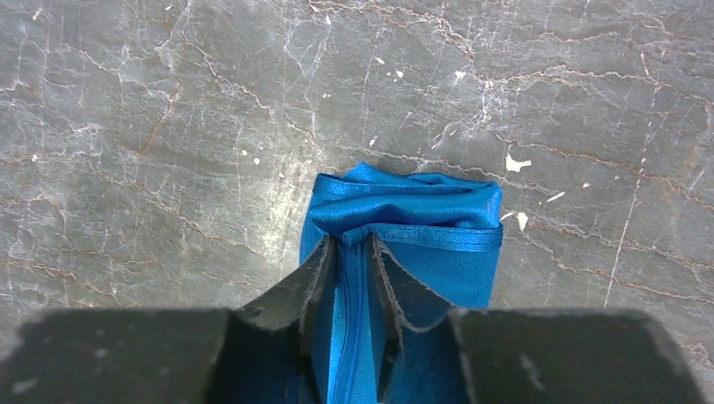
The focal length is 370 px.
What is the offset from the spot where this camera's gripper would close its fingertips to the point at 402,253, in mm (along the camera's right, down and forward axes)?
(21, 4, 2)

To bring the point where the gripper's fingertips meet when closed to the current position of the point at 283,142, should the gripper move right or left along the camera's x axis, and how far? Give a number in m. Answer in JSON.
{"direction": "left", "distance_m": 0.032}

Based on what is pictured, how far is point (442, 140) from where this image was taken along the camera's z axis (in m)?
0.163

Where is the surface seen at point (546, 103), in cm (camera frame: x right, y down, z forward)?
(8.2, -4.3, 15.6)

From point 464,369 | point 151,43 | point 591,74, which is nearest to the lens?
point 464,369

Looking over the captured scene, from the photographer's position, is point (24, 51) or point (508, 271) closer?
point (508, 271)

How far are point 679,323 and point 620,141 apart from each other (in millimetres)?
83

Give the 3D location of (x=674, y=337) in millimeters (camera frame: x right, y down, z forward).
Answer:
(139, 58, 157)

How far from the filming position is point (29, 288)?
195mm

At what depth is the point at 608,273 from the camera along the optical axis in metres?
0.158

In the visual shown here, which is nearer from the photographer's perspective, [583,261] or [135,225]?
[583,261]

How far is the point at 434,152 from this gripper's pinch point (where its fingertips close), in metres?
0.056

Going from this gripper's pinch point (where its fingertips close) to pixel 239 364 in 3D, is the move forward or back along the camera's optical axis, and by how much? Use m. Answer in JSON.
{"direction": "back", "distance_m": 0.110}

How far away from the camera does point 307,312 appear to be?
7.5 cm

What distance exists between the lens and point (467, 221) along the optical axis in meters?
0.147

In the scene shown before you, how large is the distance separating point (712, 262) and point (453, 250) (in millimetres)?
111

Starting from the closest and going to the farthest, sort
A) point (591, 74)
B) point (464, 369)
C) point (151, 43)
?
point (464, 369) < point (591, 74) < point (151, 43)

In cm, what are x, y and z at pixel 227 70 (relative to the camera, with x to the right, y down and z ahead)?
(-6.0, -6.3, 17.2)

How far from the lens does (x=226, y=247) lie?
0.179 meters

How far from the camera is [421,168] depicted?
16.5 cm

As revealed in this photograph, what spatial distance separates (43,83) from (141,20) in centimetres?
6.3

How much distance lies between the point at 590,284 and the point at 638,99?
0.081 metres

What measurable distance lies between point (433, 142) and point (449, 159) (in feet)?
0.034

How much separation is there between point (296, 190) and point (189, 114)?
2.55 inches

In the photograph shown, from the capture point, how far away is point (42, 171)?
18.9 cm

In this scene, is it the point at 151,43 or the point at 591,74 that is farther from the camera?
the point at 151,43

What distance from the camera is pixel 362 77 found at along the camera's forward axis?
165 millimetres
